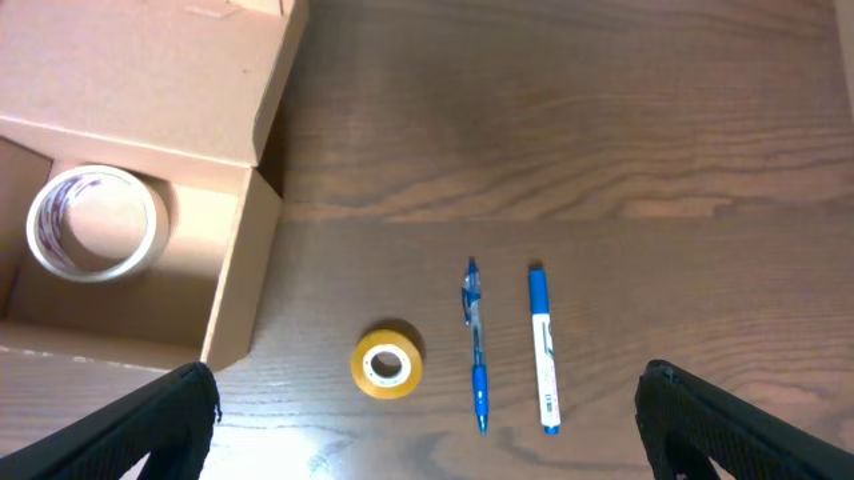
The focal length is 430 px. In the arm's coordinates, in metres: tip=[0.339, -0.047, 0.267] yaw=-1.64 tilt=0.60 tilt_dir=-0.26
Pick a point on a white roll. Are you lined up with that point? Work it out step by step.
White roll: at (82, 179)
Going straight down, the gripper lands at: (382, 332)
Gap right in the picture ~ -0.237 m
Gap up in the picture ~ 0.116 m
Picture right, in the arm's axes = (cos(yaw), sin(yaw)) = (cos(-1.64), sin(-1.64)) = (-0.069, -0.998)
Picture up, in the arm's axes = (-sin(yaw), cos(yaw)) = (0.998, -0.069)
Move = gap right * picture right + gap up * picture up = -0.237 * (-0.069, -0.998) + 0.116 * (0.998, -0.069) = (0.132, 0.229) m
New position = tip + move = (0.339, -0.047) + (0.132, 0.229) = (0.471, 0.182) m
Length of the move = sqrt(0.132**2 + 0.229**2) = 0.264 m
Lined up (within 0.02 m)? 0.264 >= 0.02, so no
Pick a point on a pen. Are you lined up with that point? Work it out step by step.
Pen: at (538, 286)
Going straight down, the gripper lands at: (382, 332)
Gap right in the picture ~ 0.135 m
Gap up in the picture ~ 0.039 m
Picture right, in the arm's axes = (cos(yaw), sin(yaw)) = (cos(-1.64), sin(-1.64)) = (-0.069, -0.998)
Picture up, in the arm's axes = (-sin(yaw), cos(yaw)) = (0.998, -0.069)
Move = gap right * picture right + gap up * picture up = 0.135 * (-0.069, -0.998) + 0.039 * (0.998, -0.069) = (0.030, -0.137) m
New position = tip + move = (0.339, -0.047) + (0.030, -0.137) = (0.369, -0.184) m
Length of the move = sqrt(0.030**2 + (-0.137)**2) = 0.140 m
Lined up (within 0.02 m)? 0.140 >= 0.02, so no
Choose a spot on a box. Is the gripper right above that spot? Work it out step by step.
Box: at (143, 80)
Going straight down, the gripper lands at: (382, 332)
Gap right in the picture ~ -0.164 m
Gap up in the picture ~ 0.166 m
Picture right, in the arm's axes = (cos(yaw), sin(yaw)) = (cos(-1.64), sin(-1.64)) = (-0.069, -0.998)
Picture up, in the arm's axes = (-sin(yaw), cos(yaw)) = (0.998, -0.069)
Move = gap right * picture right + gap up * picture up = -0.164 * (-0.069, -0.998) + 0.166 * (0.998, -0.069) = (0.177, 0.152) m
New position = tip + move = (0.339, -0.047) + (0.177, 0.152) = (0.516, 0.105) m
Length of the move = sqrt(0.177**2 + 0.152**2) = 0.233 m
Lined up (within 0.02 m)? 0.233 >= 0.02, so no
